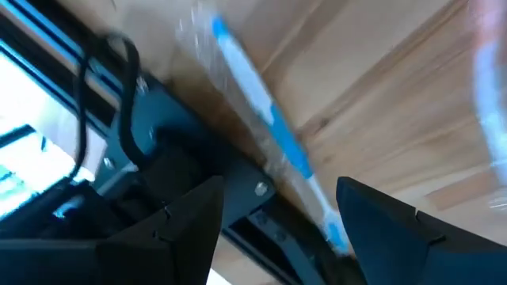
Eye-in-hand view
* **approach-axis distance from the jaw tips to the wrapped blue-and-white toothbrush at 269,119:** 6.2 centimeters
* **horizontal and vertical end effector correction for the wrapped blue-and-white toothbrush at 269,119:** 0.1 centimeters left, 1.5 centimeters up
